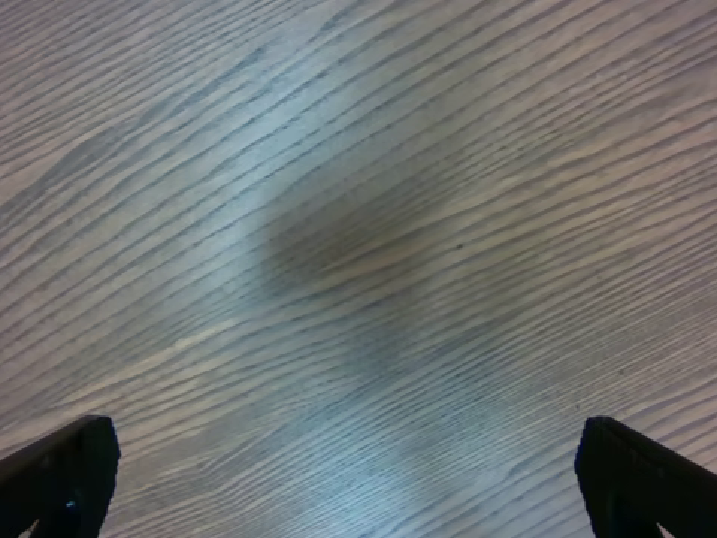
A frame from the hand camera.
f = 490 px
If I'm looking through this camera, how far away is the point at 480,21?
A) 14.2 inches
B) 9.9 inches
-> B) 9.9 inches
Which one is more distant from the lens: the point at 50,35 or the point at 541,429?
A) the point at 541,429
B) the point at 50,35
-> A) the point at 541,429
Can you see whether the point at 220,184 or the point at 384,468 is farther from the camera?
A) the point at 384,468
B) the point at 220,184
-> A) the point at 384,468
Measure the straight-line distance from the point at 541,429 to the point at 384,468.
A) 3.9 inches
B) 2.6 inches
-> A) 3.9 inches
